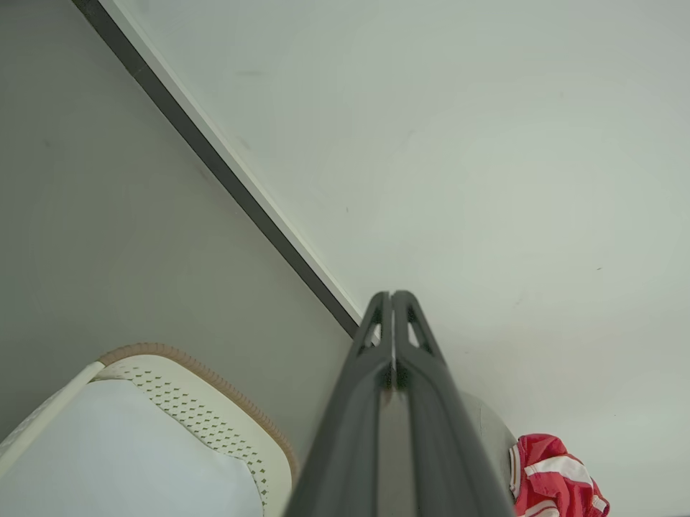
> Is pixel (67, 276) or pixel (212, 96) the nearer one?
Pixel (67, 276)
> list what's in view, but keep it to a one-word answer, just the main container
basket
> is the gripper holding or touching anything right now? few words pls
nothing visible in its grip
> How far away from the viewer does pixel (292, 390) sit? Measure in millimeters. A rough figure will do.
709 mm
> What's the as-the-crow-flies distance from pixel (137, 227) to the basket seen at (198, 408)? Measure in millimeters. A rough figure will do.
298 mm
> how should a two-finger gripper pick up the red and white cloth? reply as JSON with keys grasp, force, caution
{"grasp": "pinch a raised fold of the fabric", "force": "light to moderate, it's soft", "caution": "lift slowly, it may snag or drag on what's beneath it"}
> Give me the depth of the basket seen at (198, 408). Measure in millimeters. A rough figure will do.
445 mm
